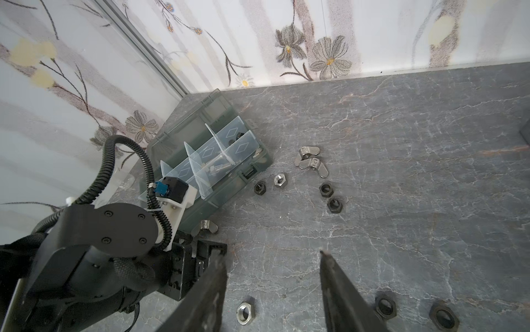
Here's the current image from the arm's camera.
Q: Which would survive longer if the image were gradually cropped from the left: the black nut at (326, 190) or the silver nut at (245, 314)?
A: The black nut.
Q: Does a push to the right in the image carry the black nut at (326, 190) toward or away from the silver nut at (245, 314)?
A: Away from.
